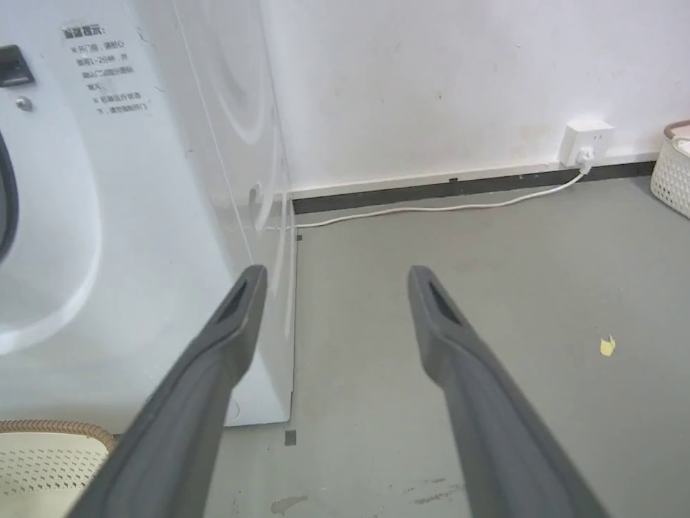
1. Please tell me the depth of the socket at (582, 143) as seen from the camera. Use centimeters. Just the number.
80.1
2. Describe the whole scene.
A large white front-loading machine, which looks like a washer or dryer, stands on a grey floor beside a white wall. A white cord runs along the floor to a socket on the wall, and parts of light-coloured baskets show at the edges. Two grey gripper fingers reach in from the bottom.
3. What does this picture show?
It shows a gripper's view of a room with a white front-loading machine, a grey floor and a white wall.
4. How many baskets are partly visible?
Two baskets are partly visible.
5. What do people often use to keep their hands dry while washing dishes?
Rubber gloves
